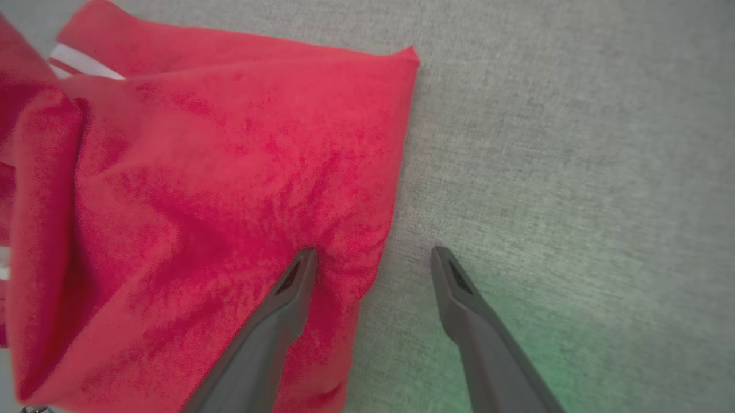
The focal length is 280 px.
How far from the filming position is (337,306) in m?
0.104

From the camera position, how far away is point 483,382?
0.062 m

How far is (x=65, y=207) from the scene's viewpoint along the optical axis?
117 mm

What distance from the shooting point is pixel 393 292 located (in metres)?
0.107

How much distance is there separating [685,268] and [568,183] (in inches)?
1.75

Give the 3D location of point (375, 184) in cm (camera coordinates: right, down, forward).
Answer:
(0.3, -0.8, 10.6)

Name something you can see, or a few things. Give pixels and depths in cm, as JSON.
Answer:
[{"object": "red cloth", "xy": [201, 189], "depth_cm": 11.3}]

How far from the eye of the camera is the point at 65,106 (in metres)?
0.123

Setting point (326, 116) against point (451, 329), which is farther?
point (326, 116)

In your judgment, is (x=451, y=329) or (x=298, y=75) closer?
(x=451, y=329)

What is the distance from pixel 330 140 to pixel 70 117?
126 mm

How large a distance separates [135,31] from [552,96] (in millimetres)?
205

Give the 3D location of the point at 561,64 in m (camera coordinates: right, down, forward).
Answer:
(0.076, -0.056, 0.109)

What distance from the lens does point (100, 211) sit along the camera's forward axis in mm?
118

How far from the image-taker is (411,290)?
0.106 metres

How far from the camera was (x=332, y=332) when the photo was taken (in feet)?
0.339

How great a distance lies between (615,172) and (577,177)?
1.2cm
